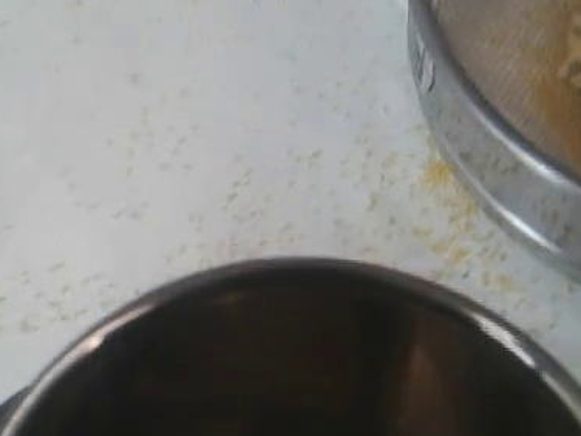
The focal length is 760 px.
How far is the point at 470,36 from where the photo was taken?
277 mm

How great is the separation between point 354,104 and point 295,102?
2.1 centimetres

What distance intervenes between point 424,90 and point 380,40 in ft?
0.196

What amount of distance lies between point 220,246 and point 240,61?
0.079 m

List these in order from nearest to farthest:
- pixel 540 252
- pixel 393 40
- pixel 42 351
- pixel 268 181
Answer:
1. pixel 540 252
2. pixel 42 351
3. pixel 268 181
4. pixel 393 40

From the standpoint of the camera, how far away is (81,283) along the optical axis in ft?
0.820

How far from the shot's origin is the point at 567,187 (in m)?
0.180

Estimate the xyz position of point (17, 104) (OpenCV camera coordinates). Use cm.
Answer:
(-10.4, -4.3, 29.2)

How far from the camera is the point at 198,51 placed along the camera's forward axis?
293mm

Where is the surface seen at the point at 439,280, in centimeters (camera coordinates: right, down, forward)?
(4.6, 1.9, 23.6)

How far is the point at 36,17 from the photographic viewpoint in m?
0.314

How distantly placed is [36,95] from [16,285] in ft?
0.264

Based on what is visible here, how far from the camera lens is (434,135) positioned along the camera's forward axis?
0.804ft

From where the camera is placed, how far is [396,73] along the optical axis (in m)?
0.277

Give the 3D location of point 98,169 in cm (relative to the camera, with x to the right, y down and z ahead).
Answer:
(-6.9, -1.7, 27.2)

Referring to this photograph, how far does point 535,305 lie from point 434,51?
0.082m

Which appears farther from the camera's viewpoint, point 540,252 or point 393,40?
point 393,40

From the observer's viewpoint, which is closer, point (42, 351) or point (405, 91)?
point (42, 351)

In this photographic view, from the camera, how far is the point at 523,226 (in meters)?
0.213

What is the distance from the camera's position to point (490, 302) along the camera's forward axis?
23.1cm

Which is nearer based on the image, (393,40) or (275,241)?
(275,241)

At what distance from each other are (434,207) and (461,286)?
0.095ft

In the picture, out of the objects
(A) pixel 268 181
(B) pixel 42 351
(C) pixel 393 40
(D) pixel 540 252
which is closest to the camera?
(D) pixel 540 252
